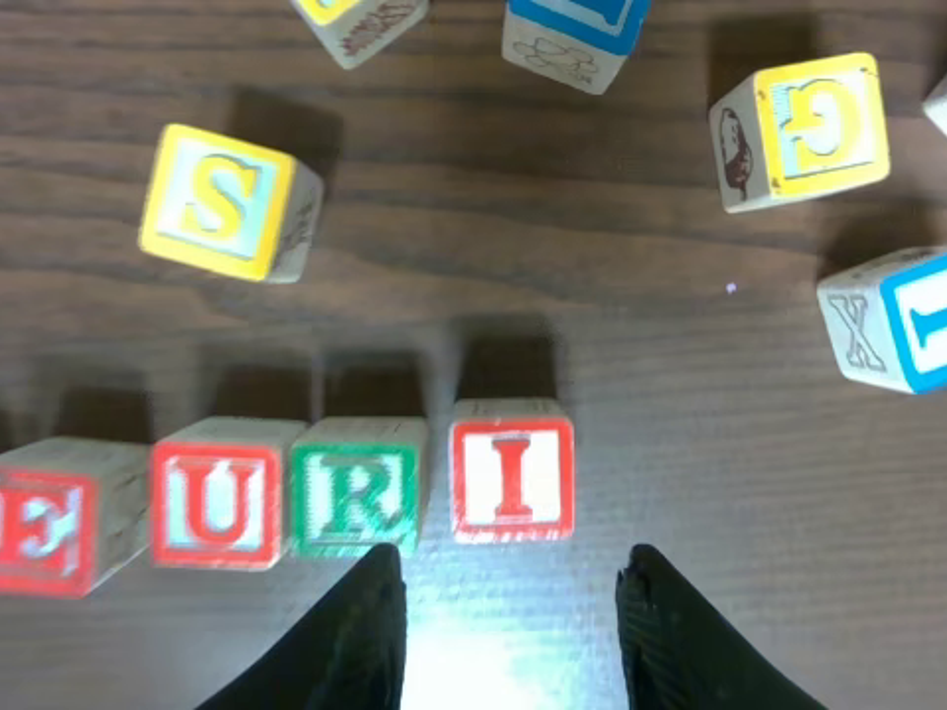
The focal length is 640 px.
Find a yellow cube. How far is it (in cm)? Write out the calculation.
Location: (801, 117)
Endpoints: (787, 65), (811, 197)
Apparent size = sqrt((811 - 787)^2 + (197 - 65)^2) = 134 px
True size ≈ 3.1 cm
Depth = focal length * true size / apparent size = 640 * 3.1 / 134 = 14.8 cm
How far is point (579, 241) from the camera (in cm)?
18.0
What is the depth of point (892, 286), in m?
0.155
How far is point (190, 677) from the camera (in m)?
0.187
